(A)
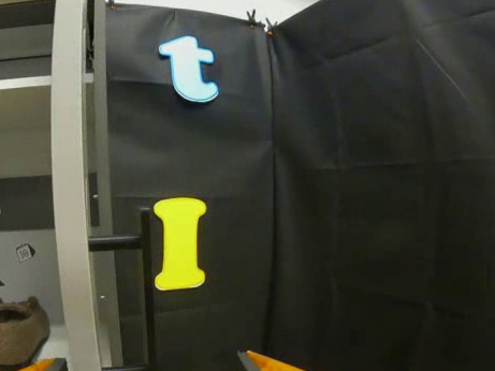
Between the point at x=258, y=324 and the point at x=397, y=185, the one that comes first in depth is the point at x=397, y=185.
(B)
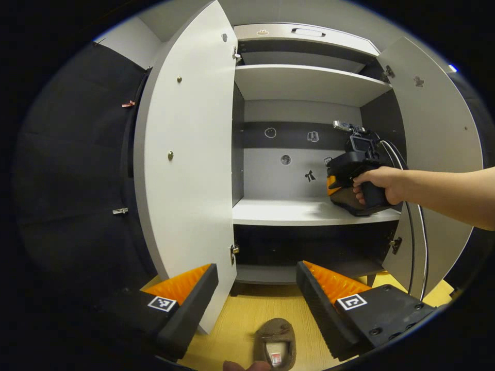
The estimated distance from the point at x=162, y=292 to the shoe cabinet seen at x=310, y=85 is 63.0 cm.
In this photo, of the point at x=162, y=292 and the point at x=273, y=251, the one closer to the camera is the point at x=162, y=292.
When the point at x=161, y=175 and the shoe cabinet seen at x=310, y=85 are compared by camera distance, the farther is the shoe cabinet seen at x=310, y=85.
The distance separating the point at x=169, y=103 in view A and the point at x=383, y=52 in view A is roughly 68.3 cm.
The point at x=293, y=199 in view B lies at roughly 59.4 cm from the camera.
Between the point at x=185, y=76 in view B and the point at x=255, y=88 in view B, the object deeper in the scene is the point at x=255, y=88 in view B.
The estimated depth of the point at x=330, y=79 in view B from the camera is 35.6 cm.
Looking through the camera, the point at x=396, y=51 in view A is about 77.1 cm away.
